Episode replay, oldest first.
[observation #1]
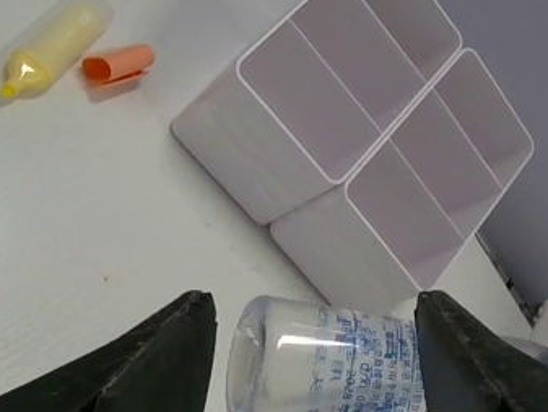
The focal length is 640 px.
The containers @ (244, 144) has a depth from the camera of 38.8 centimetres.
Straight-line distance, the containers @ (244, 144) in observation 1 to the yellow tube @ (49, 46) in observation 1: 11.8 centimetres.
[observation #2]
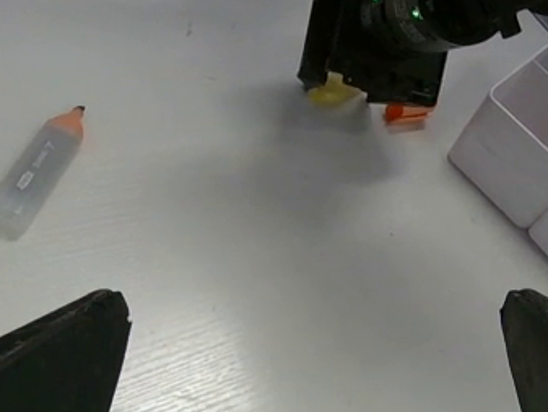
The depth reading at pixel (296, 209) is 43.1 centimetres.
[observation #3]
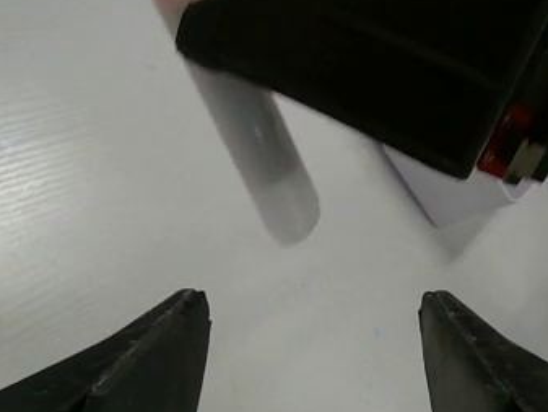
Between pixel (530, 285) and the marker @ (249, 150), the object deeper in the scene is pixel (530, 285).
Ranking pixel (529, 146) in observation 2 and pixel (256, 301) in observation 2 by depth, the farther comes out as pixel (529, 146) in observation 2.
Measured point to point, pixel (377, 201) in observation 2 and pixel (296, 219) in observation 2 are 7.2 centimetres apart.
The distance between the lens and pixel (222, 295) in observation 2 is 37.1 centimetres.
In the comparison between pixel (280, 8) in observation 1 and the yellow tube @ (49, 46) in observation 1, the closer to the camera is the yellow tube @ (49, 46) in observation 1.
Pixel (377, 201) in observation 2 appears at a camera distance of 46.1 centimetres.
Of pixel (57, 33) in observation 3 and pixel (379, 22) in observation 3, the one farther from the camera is pixel (57, 33) in observation 3.
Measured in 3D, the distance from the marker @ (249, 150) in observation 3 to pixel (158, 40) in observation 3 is 22.8 centimetres.
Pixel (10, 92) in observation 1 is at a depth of 33.5 centimetres.
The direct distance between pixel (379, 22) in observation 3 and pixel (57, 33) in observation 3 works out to 23.7 centimetres.
